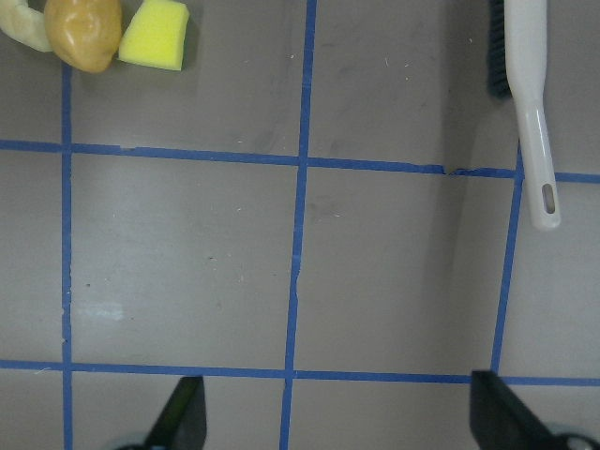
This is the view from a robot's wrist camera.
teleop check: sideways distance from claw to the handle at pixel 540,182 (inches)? Right by 7.9 inches.
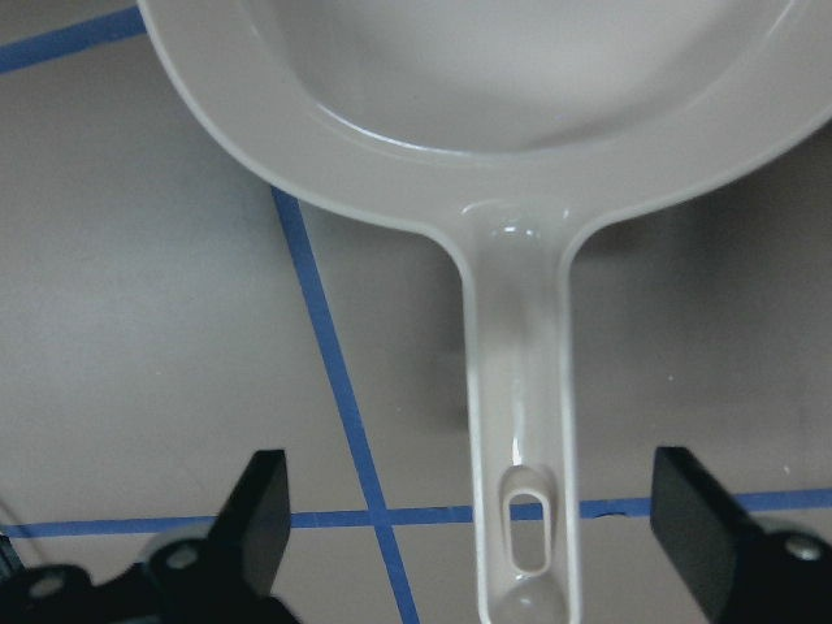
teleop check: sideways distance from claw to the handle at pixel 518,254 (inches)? Right by 0.6 inches.
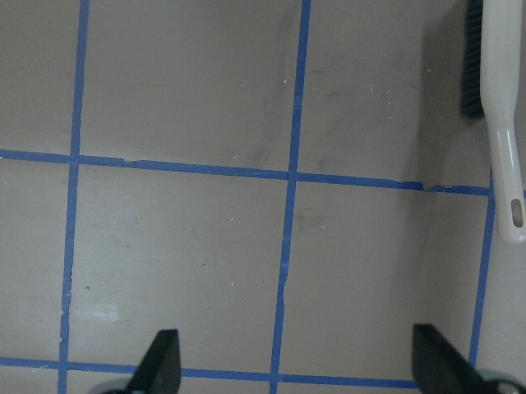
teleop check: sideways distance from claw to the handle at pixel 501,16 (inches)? Right by 8.8 inches.
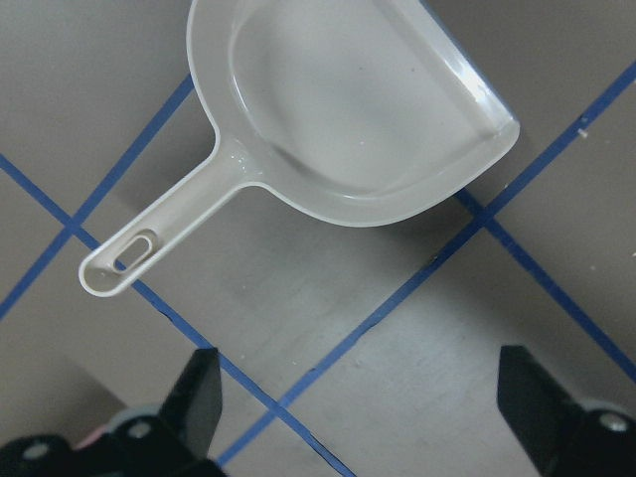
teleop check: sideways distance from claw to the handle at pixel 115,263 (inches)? Left by 6.1 inches.
